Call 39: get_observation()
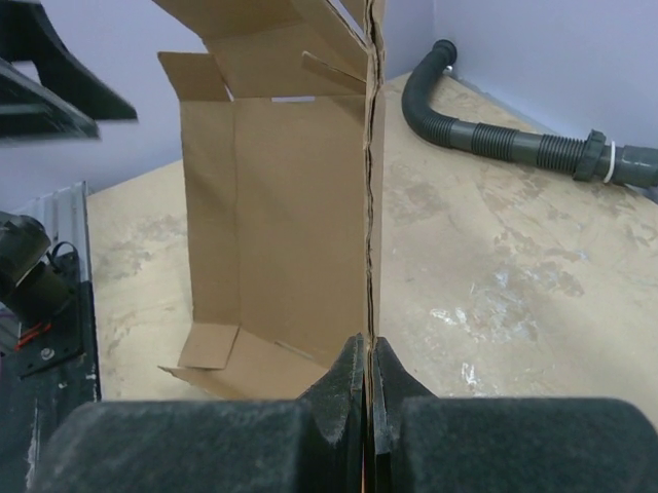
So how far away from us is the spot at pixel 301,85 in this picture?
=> ~0.393 m
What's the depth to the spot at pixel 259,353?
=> ~0.498 m
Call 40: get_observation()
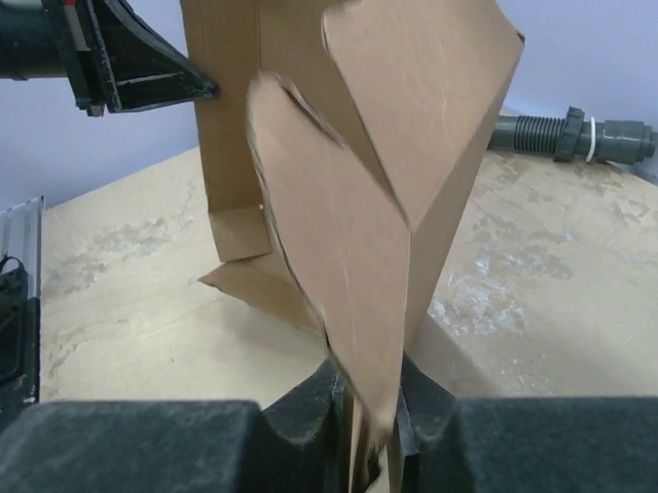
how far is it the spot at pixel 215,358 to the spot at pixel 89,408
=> ~0.451 m
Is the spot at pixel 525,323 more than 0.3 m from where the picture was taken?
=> yes
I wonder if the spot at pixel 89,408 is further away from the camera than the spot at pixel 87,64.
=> no
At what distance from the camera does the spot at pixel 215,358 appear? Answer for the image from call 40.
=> ~0.465 m
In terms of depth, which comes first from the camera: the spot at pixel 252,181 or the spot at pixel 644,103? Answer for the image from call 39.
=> the spot at pixel 252,181
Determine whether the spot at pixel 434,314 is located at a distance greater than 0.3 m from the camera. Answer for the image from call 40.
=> yes
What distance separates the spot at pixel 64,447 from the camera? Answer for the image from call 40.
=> ~0.033 m
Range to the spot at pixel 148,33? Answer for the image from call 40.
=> ~0.349 m
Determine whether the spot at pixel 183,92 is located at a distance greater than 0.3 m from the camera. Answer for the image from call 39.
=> yes
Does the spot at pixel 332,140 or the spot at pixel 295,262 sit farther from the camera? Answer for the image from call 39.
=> the spot at pixel 295,262
